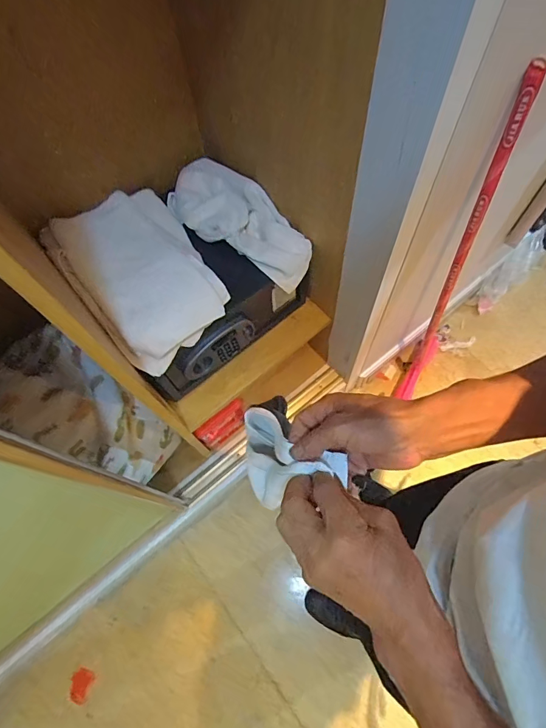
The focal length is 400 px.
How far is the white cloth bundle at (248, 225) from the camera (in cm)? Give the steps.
Edges: (177, 178), (310, 262)
Actual span ≈ 34.4 cm
Span in the image = √((310 - 177)² + (262 - 178)²) = 157 px
Depth = focal length · actual span / span in the image = 400 · 34.4 / 157 = 87.6 cm
